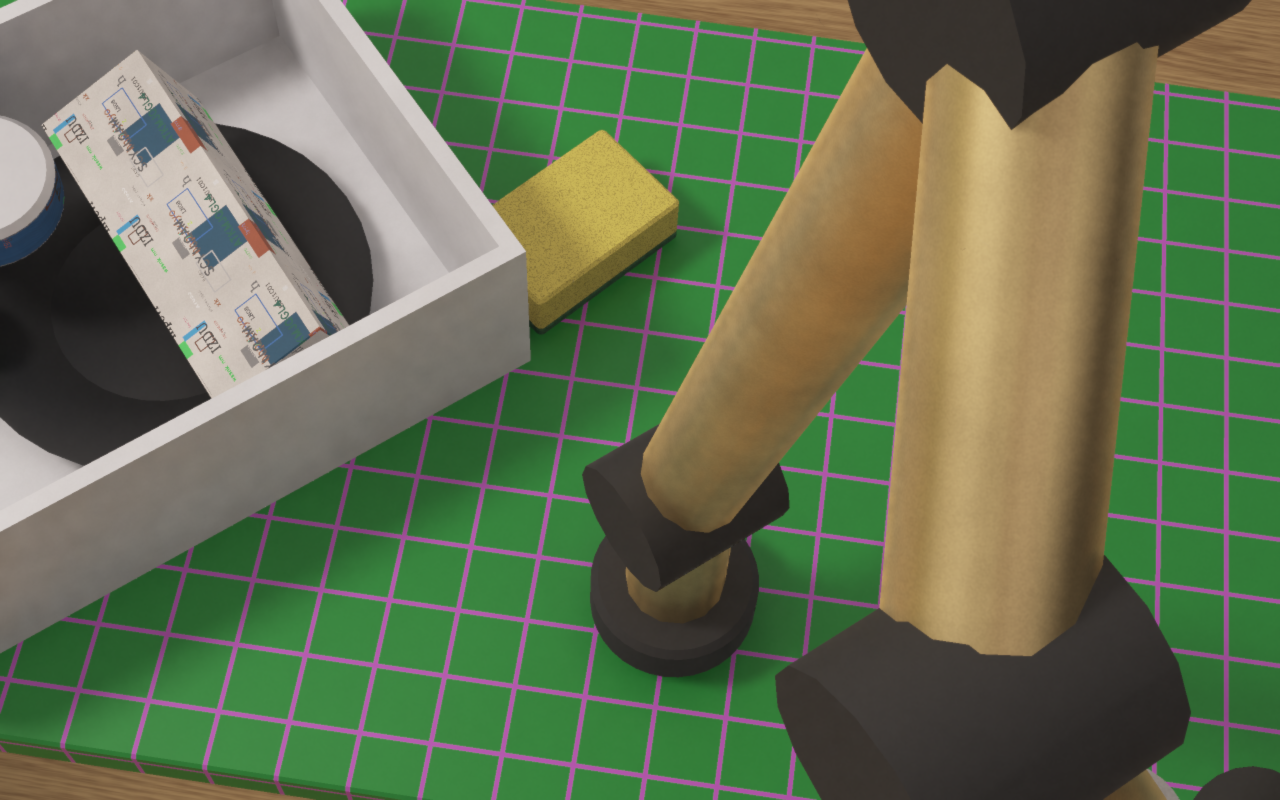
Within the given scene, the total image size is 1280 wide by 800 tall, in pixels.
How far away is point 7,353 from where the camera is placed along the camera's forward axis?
3.617 feet

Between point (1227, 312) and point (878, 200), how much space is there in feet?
2.244

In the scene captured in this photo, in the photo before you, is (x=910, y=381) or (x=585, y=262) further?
(x=585, y=262)

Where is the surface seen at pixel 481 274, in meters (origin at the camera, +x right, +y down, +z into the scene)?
(-0.084, -0.067, 1.013)

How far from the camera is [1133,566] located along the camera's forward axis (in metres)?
1.076

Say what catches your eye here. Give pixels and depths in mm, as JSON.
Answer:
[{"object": "box", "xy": [191, 225], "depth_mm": 1039}]

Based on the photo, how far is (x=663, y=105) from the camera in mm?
1217

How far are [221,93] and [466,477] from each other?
314 millimetres

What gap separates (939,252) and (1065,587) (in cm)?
8.5

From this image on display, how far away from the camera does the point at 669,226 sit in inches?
45.31

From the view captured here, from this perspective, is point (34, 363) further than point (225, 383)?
Yes

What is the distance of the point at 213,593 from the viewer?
1.052m

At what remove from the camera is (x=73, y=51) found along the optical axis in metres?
1.133

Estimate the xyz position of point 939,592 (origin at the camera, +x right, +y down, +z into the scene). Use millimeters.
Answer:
(71, 46, 451)

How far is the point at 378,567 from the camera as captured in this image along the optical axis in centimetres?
106.2

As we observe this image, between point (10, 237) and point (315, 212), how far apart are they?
0.185 meters

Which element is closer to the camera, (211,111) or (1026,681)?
(1026,681)

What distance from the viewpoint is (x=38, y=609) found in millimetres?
1019
